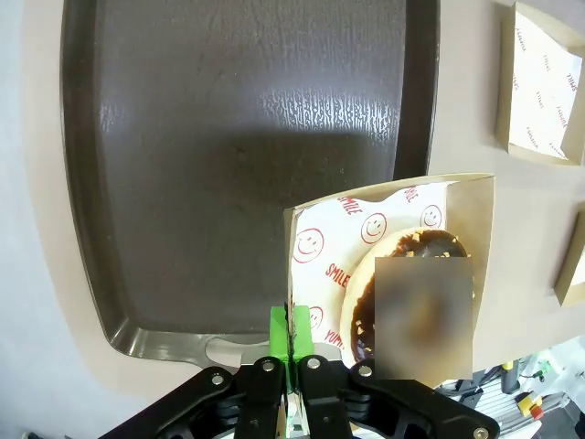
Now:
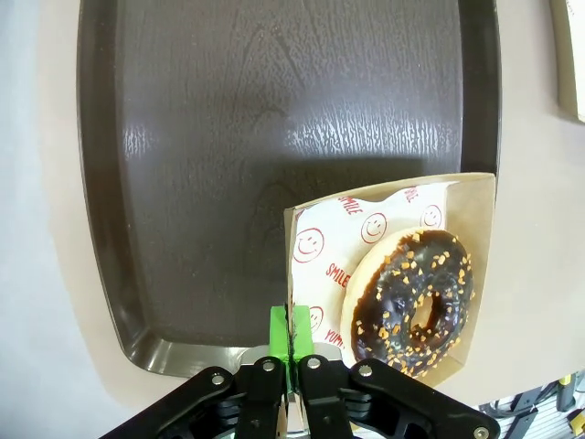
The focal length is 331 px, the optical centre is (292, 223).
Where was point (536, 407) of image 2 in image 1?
[481, 388]
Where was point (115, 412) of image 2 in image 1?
[98, 392]
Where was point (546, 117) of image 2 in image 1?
[479, 146]
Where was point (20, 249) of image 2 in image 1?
[11, 252]
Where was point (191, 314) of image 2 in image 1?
[164, 307]
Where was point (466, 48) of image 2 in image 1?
[407, 89]
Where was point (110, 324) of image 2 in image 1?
[94, 315]
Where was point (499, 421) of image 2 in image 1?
hidden
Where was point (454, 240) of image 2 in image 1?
moved
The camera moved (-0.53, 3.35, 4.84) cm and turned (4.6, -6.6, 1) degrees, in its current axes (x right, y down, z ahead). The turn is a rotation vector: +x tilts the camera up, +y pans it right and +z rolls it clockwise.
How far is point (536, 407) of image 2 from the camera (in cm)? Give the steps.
In image 1: (481, 388)
Lens distortion: too large to triangulate
Depth by eye ≈ 52.1 cm
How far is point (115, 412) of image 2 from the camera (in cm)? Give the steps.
In image 1: (98, 392)
Lens distortion: too large to triangulate
Depth by eye ≈ 30.4 cm
